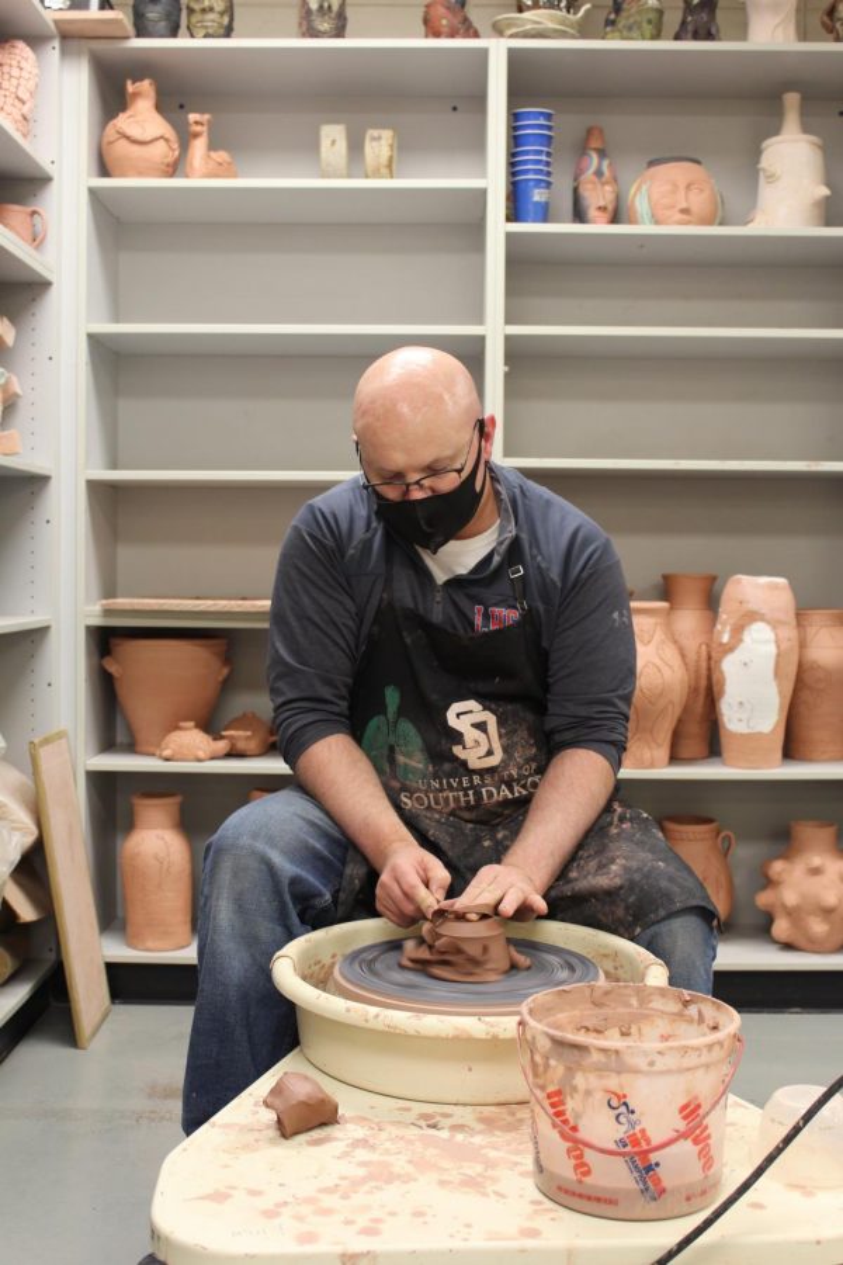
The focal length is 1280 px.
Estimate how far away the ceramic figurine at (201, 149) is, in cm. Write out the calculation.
Edge pixels: (207, 114), (207, 179)
Real size ≈ 18.1 cm
Size in the image = 179 − 114 = 65 px
Distance = focal length × real size ÷ size in the image = 1280 × 18.1 ÷ 65 = 356.4 cm
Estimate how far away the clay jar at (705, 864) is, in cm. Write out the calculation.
Edge pixels: (662, 820), (728, 921)
Real size ≈ 34.0 cm
Size in the image = √((728 − 662)² + (921 − 820)²) = 121 px
Distance = focal length × real size ÷ size in the image = 1280 × 34.0 ÷ 121 = 359.7 cm
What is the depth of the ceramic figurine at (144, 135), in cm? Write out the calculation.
Edge pixels: (141, 79), (141, 179)
Real size ≈ 27.3 cm
Size in the image = 179 − 79 = 100 px
Distance = focal length × real size ÷ size in the image = 1280 × 27.3 ÷ 100 = 349.4 cm
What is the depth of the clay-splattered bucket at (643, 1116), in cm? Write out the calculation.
Edge pixels: (630, 983), (630, 1221)
Real size ≈ 21.7 cm
Size in the image = 1221 − 983 = 238 px
Distance = focal length × real size ÷ size in the image = 1280 × 21.7 ÷ 238 = 116.7 cm
